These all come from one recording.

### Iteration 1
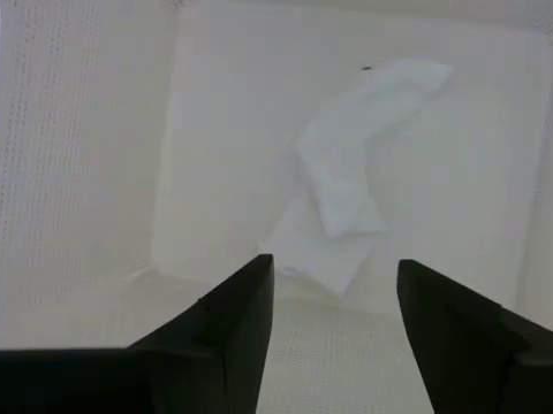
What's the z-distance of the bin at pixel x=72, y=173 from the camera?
approximately 263 mm
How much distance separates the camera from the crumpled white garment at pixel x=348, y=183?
approximately 335 mm
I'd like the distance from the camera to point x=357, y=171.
approximately 333 mm

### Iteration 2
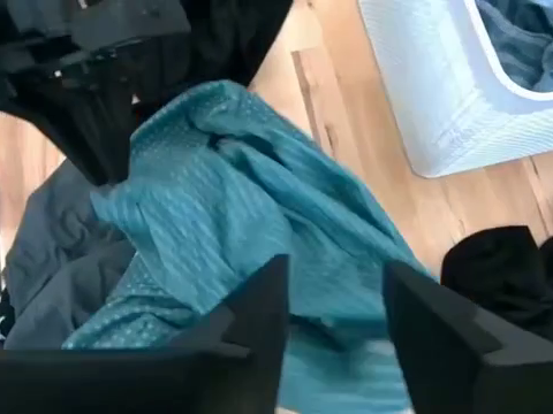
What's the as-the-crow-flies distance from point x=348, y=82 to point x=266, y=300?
approximately 402 mm
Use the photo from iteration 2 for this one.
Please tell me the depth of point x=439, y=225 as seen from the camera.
approximately 388 mm
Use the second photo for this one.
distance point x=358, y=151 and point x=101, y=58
approximately 272 mm
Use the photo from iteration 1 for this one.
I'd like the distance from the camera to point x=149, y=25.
approximately 317 mm
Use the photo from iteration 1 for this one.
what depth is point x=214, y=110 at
approximately 354 mm
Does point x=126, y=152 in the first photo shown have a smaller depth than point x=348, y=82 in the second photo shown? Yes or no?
yes
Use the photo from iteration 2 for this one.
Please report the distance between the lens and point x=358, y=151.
approximately 414 mm
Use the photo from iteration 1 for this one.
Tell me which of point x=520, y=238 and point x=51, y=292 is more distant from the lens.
point x=520, y=238
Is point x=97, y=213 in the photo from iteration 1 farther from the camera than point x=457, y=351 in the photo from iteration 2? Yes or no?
yes
